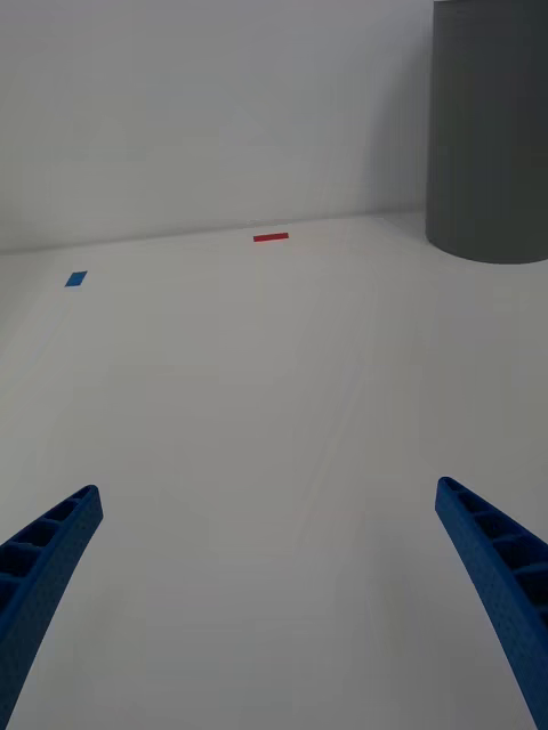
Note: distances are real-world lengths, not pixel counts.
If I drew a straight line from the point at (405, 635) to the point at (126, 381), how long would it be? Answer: approx. 27.6 centimetres
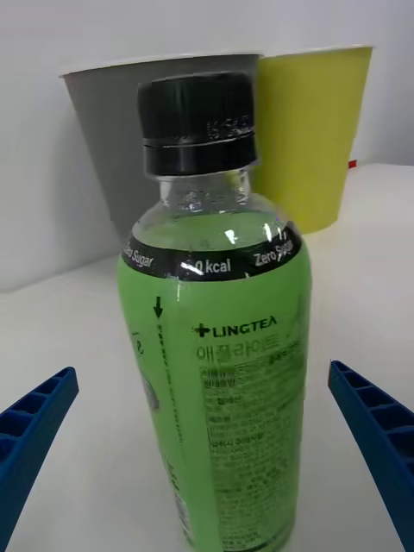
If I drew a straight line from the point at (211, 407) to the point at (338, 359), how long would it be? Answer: approx. 20.5 centimetres
